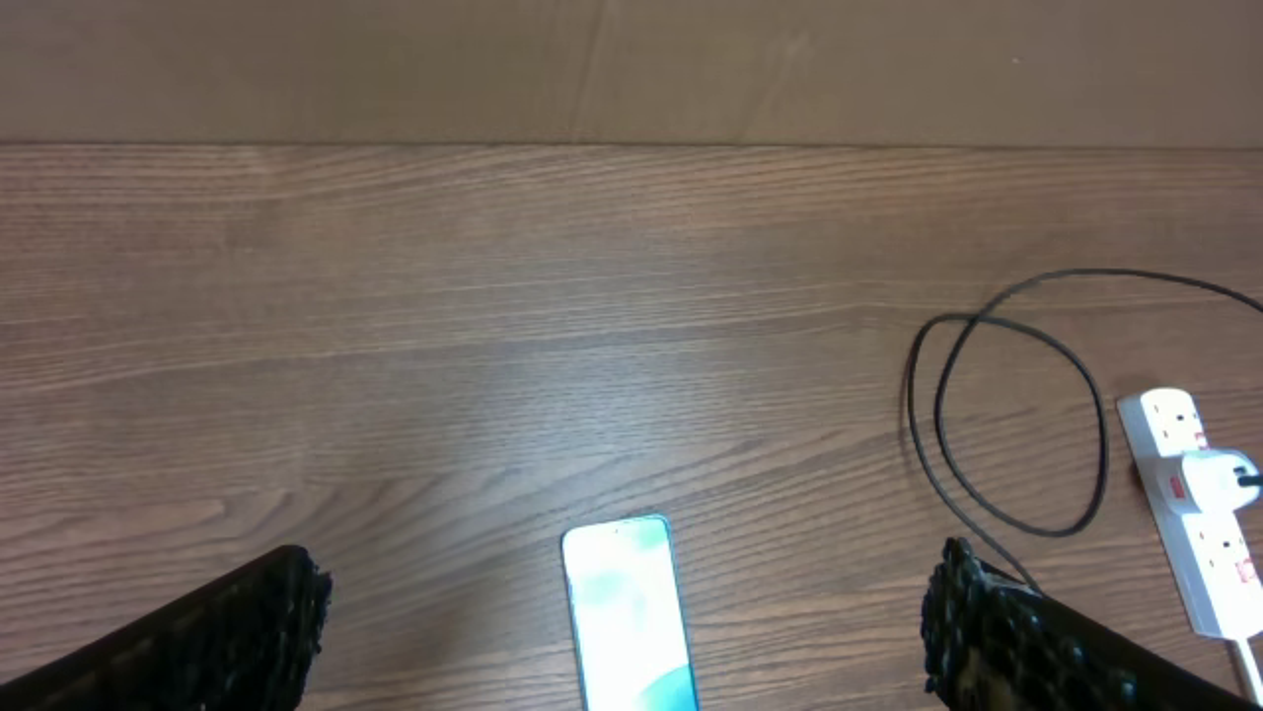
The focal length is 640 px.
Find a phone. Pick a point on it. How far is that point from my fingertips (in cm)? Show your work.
Where the fingertips would meet: at (627, 584), depth ≈ 9.5 cm
Phone: at (616, 553), depth ≈ 44.3 cm
Forward = object depth - fingertip depth = 44.3 - 9.5 = 34.8 cm
Right of the fingertips ≈ -1.1 cm
Down from the fingertips ≈ 10.2 cm
Straight-line distance = sqrt(forward^2 + right^2 + down^2) = sqrt(34.8^2 + (-1.1)^2 + 10.2^2) = 36.3 cm
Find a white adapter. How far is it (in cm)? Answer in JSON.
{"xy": [1190, 473], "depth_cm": 51.5}
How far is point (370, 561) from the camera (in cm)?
41.6
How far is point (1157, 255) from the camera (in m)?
0.643
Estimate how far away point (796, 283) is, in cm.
54.0
